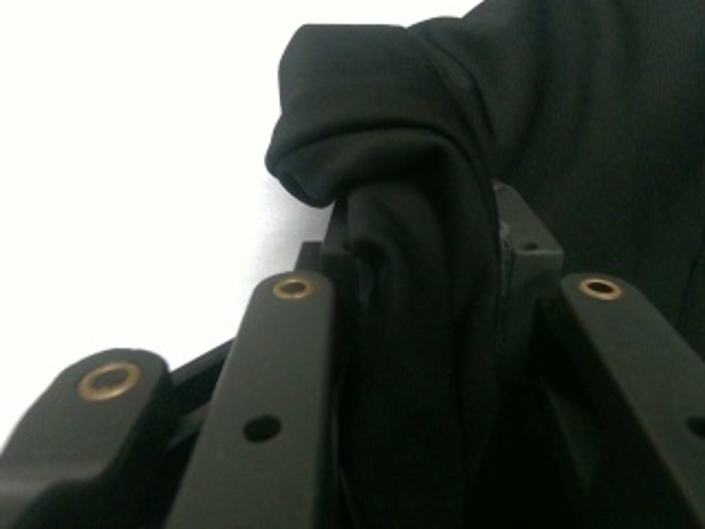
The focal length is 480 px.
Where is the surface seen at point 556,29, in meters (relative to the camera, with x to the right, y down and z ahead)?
(0.074, -0.085, 0.167)

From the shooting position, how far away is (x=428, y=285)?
0.276 ft

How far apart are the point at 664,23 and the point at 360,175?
0.534 feet

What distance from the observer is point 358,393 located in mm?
82

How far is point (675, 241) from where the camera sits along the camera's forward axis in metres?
0.17

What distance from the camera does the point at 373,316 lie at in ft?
0.28

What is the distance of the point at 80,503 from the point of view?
0.05 m

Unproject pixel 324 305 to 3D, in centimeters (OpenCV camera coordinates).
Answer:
(-0.4, 0.7, 7.7)

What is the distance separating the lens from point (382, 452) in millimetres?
81

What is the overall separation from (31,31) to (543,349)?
0.17 metres

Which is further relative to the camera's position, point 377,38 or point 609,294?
point 377,38

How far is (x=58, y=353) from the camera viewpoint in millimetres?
125

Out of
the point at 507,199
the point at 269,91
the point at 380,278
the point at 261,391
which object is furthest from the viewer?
the point at 269,91

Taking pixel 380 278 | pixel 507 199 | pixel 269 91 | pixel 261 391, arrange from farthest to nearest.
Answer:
pixel 269 91
pixel 507 199
pixel 380 278
pixel 261 391

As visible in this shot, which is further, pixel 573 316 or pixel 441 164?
pixel 441 164

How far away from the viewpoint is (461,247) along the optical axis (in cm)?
8.9

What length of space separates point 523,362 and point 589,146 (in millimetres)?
112

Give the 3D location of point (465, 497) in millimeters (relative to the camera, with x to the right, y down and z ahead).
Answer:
(20, 41, 83)

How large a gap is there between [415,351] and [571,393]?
26 mm

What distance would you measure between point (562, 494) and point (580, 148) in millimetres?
131

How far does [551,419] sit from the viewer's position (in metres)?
0.07

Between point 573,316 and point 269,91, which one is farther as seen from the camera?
point 269,91

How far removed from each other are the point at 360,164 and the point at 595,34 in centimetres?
13.5
